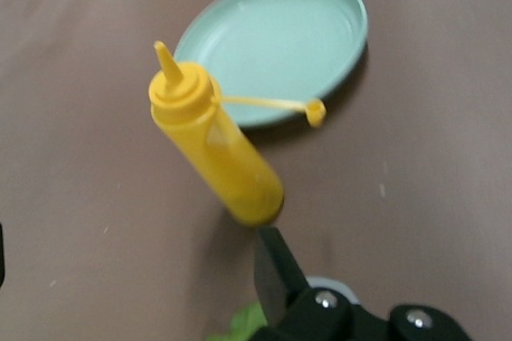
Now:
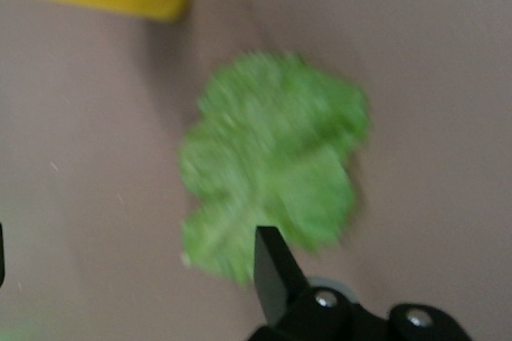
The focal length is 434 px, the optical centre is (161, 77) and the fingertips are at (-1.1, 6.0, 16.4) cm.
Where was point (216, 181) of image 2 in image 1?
out of view
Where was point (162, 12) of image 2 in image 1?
[247, 217]
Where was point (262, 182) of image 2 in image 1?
out of view
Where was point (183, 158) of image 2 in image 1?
out of view
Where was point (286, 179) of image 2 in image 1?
out of view
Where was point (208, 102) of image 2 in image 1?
[246, 322]
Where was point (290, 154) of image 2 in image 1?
out of view
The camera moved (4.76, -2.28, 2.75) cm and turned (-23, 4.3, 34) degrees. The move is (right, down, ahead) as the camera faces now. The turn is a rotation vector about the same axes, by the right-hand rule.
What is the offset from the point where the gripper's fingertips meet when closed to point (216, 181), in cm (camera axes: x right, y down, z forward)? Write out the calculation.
In image 1: out of view, so can't triangulate
Depth: about 27.8 cm
Right of the camera = (x - centre x) * depth / focal length = (216 - 161) * 27.8 / 434 = 3.5 cm
Down from the camera = (y - centre y) * depth / focal length = (181 - 77) * 27.8 / 434 = 6.7 cm
Offset = (right, down, depth) - fingertips = (3.5, 6.7, 27.8) - (-1.1, 6.0, 16.4) = (4.6, 0.7, 11.4) cm
Is that point where the fingertips would close? no
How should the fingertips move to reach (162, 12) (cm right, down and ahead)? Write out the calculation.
In image 1: (247, 217)
Lens distortion: small
With the camera's turn undone = (247, 217) rotated by (23, -4.3, -34) degrees = (225, -12)
Parallax in x = 225 - 162 = 63 px
Pixels from centre = 225 - 161 = 64 px
Depth = (focal length * move right - pixels from centre * move ahead) / parallax = (434 * 4.76 - 64 * 2.75) / 63 = (2065.84 - 176) / 63 = 1889.84 / 63 = 30.0 cm
Right of the camera = (x - centre x) * depth / focal length = (162 - 161) * 30.0 / 434 = 0.1 cm
Down from the camera = (y - centre y) * depth / focal length = (12 - 77) * 30.0 / 434 = -4.5 cm
Offset = (right, down, depth) - fingertips = (0.1, -4.5, 30.0) - (-1.1, 6.0, 16.4) = (1.2, -10.5, 13.6) cm
Is that point where the fingertips would close? no
